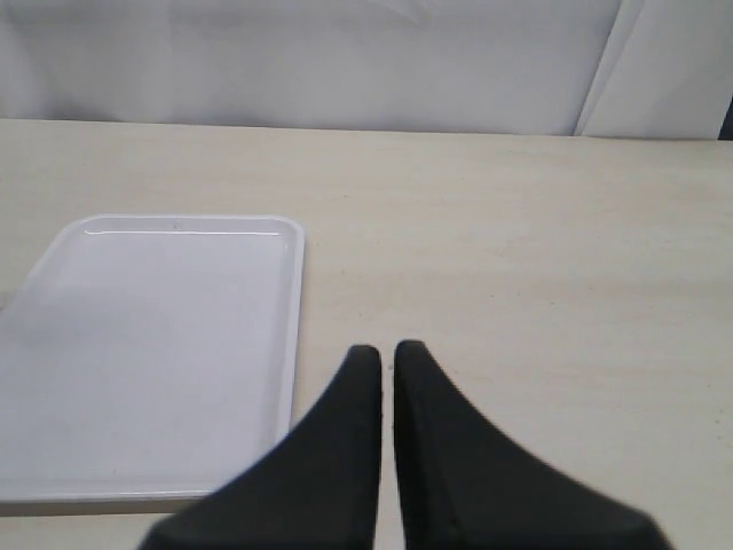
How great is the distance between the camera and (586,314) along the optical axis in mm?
425

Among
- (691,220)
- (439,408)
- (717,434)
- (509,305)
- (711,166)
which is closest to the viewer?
(439,408)

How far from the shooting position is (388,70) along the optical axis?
647 millimetres

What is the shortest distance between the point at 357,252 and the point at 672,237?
0.942 feet

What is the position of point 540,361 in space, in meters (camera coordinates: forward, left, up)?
(0.384, -0.118, -0.074)

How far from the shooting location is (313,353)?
383 millimetres

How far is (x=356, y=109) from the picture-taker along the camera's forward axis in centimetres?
67.9

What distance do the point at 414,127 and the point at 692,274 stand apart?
13.68 inches

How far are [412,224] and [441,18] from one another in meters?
0.241

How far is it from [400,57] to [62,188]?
0.380 meters

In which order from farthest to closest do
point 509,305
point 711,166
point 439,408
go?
point 711,166, point 509,305, point 439,408

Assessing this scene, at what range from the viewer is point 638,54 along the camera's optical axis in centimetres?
61.6

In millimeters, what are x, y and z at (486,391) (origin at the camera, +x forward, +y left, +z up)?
(361, -77, -89)

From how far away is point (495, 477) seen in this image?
6.6 centimetres

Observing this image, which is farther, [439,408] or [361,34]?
[361,34]

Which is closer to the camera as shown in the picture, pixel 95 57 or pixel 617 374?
pixel 617 374

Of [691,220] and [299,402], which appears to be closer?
[299,402]

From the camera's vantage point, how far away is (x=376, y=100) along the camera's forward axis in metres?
0.670

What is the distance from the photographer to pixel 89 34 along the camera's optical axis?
2.115ft

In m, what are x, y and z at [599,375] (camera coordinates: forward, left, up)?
(0.376, -0.155, -0.081)

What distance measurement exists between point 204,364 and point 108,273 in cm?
13.8

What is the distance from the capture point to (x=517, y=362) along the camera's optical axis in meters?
0.382

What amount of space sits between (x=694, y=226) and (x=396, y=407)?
525mm
